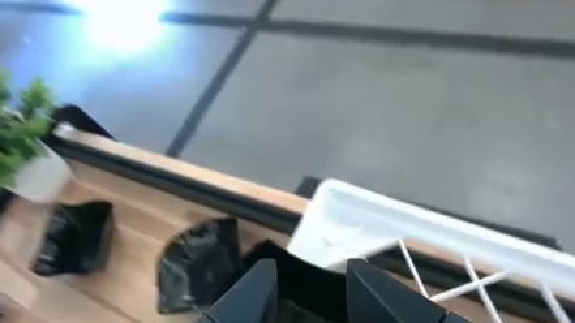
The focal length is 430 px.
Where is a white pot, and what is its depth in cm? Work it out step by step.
Pixel: (43, 175)
Edge pixels: (28, 198), (59, 156)
Size in the image = sqrt((59 - 28)^2 + (198 - 156)^2) = 52 px
Real size ≈ 6.3 cm
Distance from the camera = focal length * real size / size in the image = 430 * 6.3 / 52 = 52.1 cm
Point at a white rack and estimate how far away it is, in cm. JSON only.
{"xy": [356, 223], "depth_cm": 23.2}
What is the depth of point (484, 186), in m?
1.22
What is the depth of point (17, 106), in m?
0.47
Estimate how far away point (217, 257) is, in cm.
39.0
